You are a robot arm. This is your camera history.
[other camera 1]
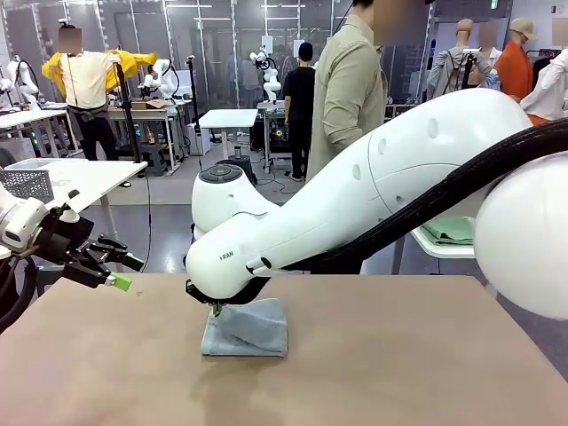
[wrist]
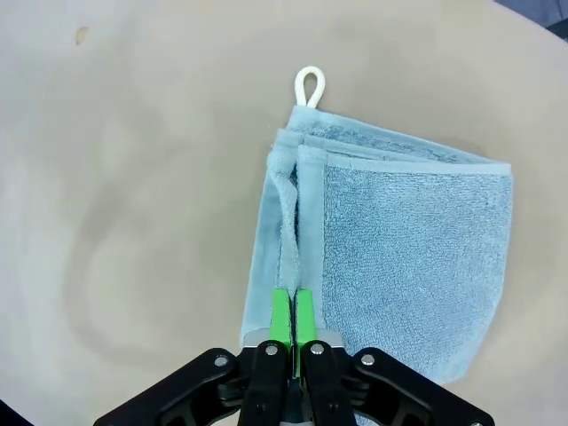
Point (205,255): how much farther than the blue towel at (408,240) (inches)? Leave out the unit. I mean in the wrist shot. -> 1.7
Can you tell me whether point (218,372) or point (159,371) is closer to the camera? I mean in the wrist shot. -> point (218,372)
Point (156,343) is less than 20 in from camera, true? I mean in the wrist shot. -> yes
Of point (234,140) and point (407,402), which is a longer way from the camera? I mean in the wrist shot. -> point (234,140)
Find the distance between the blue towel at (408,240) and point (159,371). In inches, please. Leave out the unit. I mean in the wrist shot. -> 9.2
